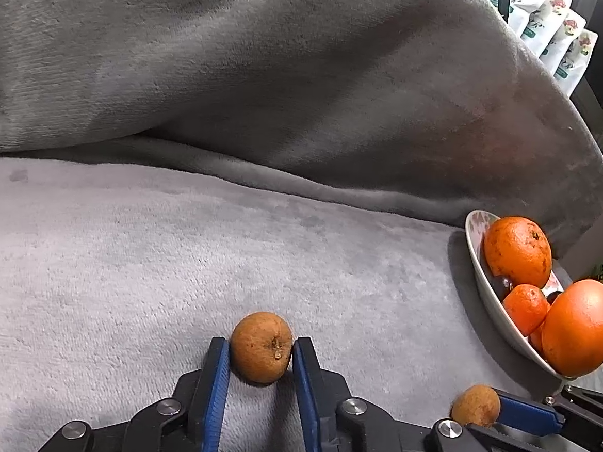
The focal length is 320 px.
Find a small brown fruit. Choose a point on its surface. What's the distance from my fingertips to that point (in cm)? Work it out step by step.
Where the fingertips would meet: pixel (261, 348), depth ≈ 13.1 cm
Small brown fruit: pixel (260, 345), depth ≈ 11.3 cm
Ahead = object depth - fingertip depth = 11.3 - 13.1 = -1.8 cm
Right of the fingertips ≈ 0.0 cm
Down from the fingertips ≈ -0.6 cm
Straight-line distance = √(ahead² + right² + down²) = √((-1.8)² + 0.0² + (-0.6)²) = 1.9 cm
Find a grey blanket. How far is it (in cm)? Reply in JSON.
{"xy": [61, 283], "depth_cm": 11.9}
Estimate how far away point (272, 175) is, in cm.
21.3
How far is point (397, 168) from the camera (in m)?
0.223
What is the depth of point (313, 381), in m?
0.092
